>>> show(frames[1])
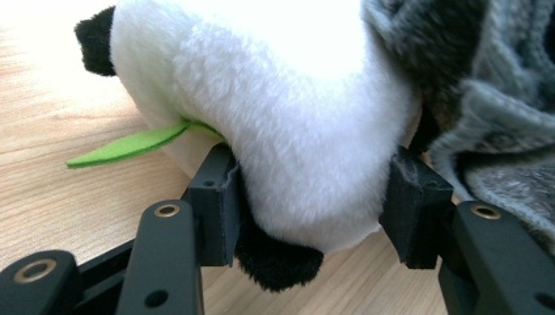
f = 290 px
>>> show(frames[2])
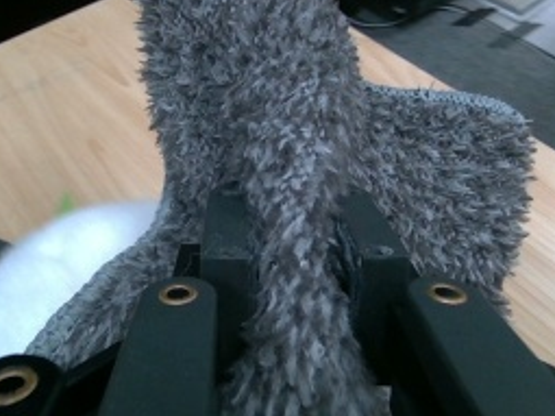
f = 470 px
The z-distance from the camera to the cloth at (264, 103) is 9.7 cm.
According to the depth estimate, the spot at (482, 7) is 155.5 cm from the camera.
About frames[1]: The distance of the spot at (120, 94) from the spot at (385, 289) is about 19.0 cm.
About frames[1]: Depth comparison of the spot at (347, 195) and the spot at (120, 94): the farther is the spot at (120, 94).
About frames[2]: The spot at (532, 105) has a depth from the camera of 130.6 cm.
